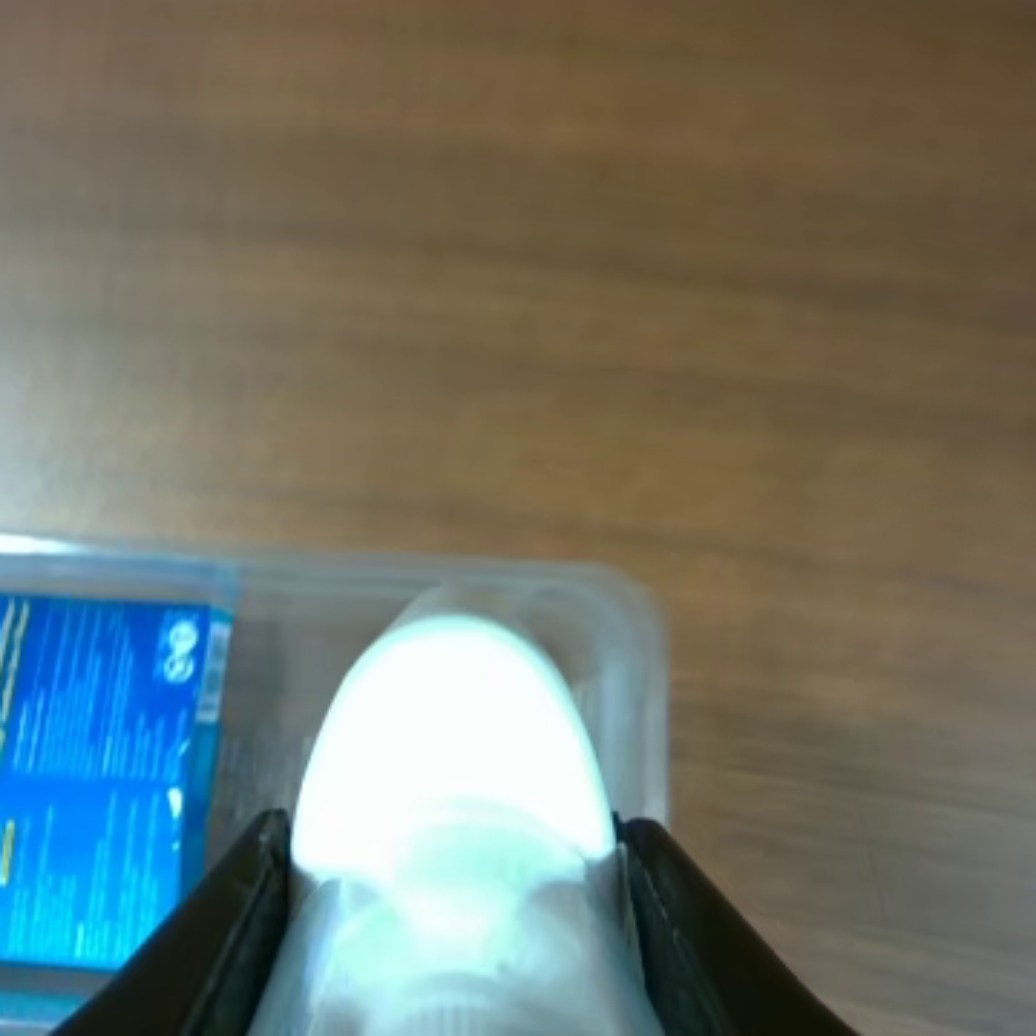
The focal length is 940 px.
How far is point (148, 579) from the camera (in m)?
0.336
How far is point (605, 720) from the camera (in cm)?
31.9
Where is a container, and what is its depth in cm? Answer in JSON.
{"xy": [317, 602], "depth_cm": 33.2}
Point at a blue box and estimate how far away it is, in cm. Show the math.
Position in the image: (79, 758)
Endpoints: (49, 963), (91, 600)
Size in the image = √((91 - 49)² + (963 - 600)²) = 365 px
Actual size ≈ 10.9 cm
Depth = focal length × actual size / size in the image = 940 × 10.9 / 365 = 28.1 cm
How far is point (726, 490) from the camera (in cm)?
33.5
